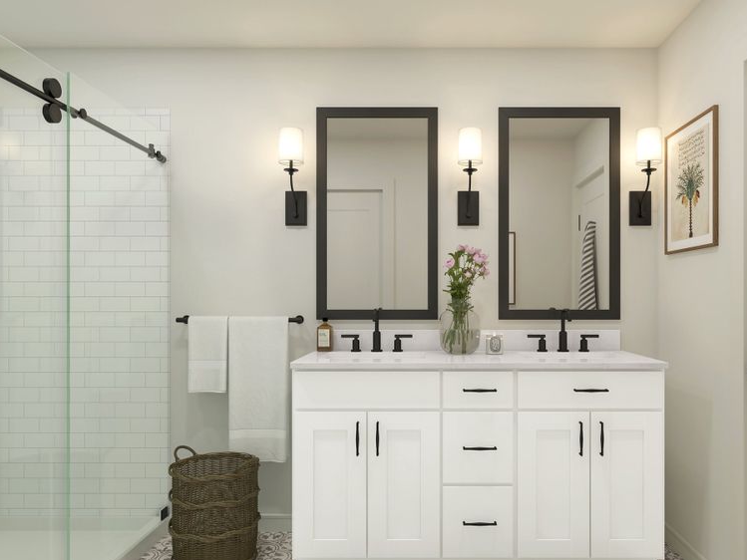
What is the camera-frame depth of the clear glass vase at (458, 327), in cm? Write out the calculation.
Opposite edges: (460, 301), (460, 355)
Physical size parallel to the image plane: about 25.0 cm
Size in the image = 355 - 301 = 54 px
Focal length: about 520 px
Distance from the camera = focal length * physical size / size in the image = 520 * 25.0 / 54 = 240.7 cm
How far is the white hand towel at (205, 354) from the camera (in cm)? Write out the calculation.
Opposite edges: (207, 315), (207, 392)
Physical size parallel to the image plane: about 36.9 cm
Size in the image = 392 - 315 = 77 px
Distance from the camera = focal length * physical size / size in the image = 520 * 36.9 / 77 = 249.2 cm
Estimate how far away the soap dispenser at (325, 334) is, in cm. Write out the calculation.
Opposite edges: (325, 317), (325, 351)
Physical size parallel to the image plane: about 16.4 cm
Size in the image = 351 - 317 = 34 px
Distance from the camera = focal length * physical size / size in the image = 520 * 16.4 / 34 = 250.8 cm
